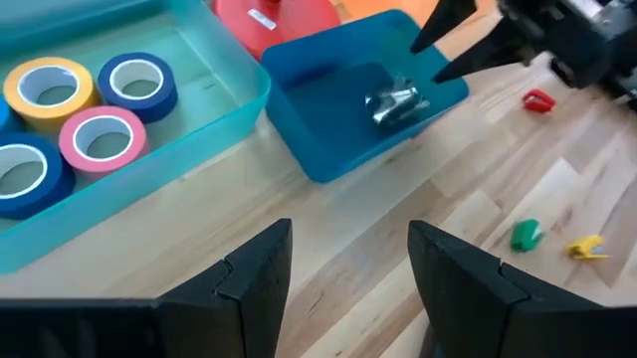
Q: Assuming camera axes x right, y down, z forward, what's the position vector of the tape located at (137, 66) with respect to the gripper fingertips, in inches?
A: (-7.0, -4.9, 7.3)
